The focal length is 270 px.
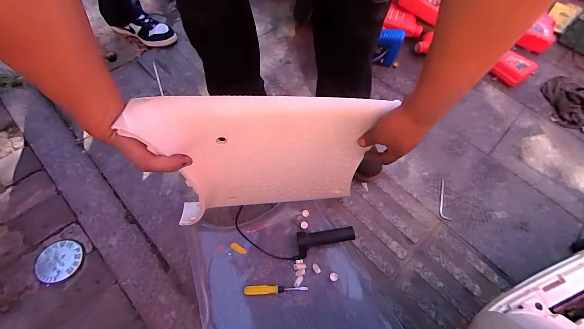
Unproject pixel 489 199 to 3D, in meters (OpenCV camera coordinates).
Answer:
(0.583, 0.104, 0.800)

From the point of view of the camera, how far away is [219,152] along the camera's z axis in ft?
1.54

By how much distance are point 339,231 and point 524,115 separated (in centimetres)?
83.4

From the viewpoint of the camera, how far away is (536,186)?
0.83 metres

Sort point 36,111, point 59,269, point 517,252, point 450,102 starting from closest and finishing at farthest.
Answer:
1. point 450,102
2. point 59,269
3. point 517,252
4. point 36,111

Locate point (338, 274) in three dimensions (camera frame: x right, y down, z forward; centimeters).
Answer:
(11.4, 27.0, 66.3)

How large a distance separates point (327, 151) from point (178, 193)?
1.533ft

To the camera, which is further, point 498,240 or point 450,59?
point 498,240

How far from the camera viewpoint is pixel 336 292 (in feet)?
2.14

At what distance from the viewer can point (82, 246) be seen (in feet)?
2.23

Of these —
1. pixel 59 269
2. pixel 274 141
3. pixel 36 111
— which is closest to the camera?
pixel 274 141

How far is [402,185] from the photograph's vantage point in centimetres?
80.5

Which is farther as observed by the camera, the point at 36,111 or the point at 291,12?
the point at 291,12

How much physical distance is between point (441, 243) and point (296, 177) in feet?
1.49

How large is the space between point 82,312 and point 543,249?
3.866 ft

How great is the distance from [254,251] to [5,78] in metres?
1.04

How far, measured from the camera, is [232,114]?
446 mm

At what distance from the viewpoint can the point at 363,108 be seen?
0.45 metres

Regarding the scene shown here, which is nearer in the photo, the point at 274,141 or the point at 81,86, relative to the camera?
the point at 81,86

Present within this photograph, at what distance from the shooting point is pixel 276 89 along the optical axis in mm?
958

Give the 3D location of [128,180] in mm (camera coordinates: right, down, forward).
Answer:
(-470, 45, 780)

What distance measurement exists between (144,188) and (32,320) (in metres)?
0.36

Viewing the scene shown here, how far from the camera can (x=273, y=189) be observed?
63.8cm
